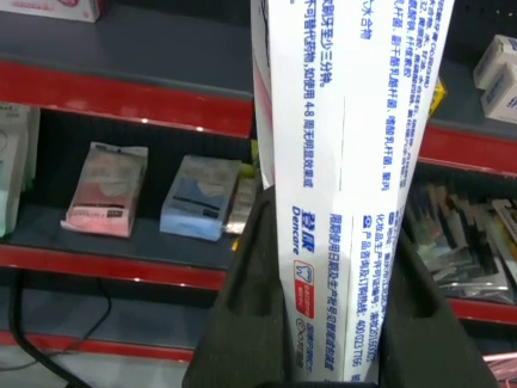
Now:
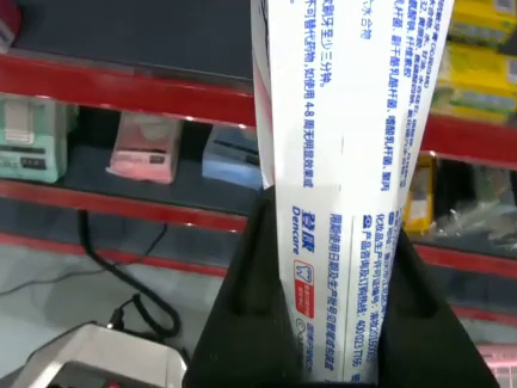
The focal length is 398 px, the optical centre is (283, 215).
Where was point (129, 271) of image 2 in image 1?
[63, 363]
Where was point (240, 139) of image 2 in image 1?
[198, 194]
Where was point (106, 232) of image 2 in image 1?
[41, 320]
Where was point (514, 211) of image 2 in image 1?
[449, 253]
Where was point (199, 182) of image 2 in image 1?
[156, 238]
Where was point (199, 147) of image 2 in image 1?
[157, 206]
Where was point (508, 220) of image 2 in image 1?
[446, 260]
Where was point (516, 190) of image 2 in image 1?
[448, 234]
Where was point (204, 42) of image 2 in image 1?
[184, 62]
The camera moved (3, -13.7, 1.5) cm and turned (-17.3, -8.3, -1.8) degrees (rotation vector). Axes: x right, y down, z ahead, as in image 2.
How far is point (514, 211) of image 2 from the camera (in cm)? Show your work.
In image 1: (449, 253)
Lens distortion: small
Corrected for the turn = (449, 253) rotated by (17.3, 8.3, 1.8) degrees = (526, 136)
Disparity in y = 136 − 211 = -75 px
Pixels from centre = 136 − 215 = -79 px
Depth = (focal length × move down − pixels from centre × move ahead) ÷ disparity = (398 × (-13.7) − (-79) × 1.5) ÷ (-75) = (-5452.6 − (-118.5)) ÷ (-75) = -5334.1 ÷ (-75) = 71.1 cm
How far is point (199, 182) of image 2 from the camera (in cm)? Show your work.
In image 1: (156, 238)
Lens distortion: small
Corrected for the turn = (156, 238) rotated by (17.3, 8.3, 1.8) degrees = (216, 114)
Disparity in y = 114 − 182 = -68 px
Pixels from centre = 114 − 215 = -101 px
Depth = (focal length × move down − pixels from centre × move ahead) ÷ disparity = (398 × (-13.7) − (-101) × 1.5) ÷ (-68) = (-5452.6 − (-151.5)) ÷ (-68) = -5301.1 ÷ (-68) = 78.0 cm
